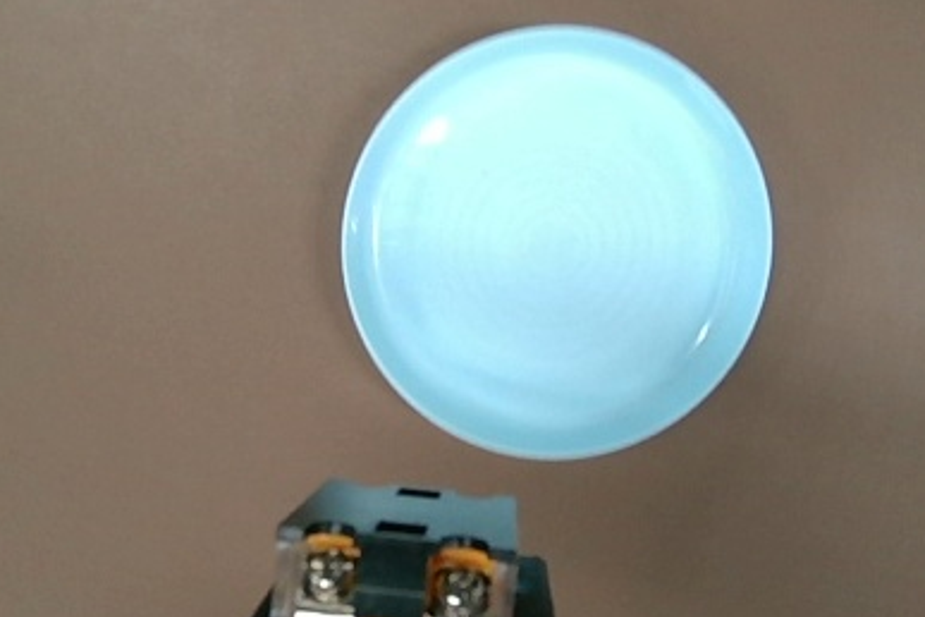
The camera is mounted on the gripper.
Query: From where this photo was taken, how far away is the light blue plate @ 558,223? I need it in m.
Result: about 0.412 m
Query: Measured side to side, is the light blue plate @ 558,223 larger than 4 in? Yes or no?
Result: yes
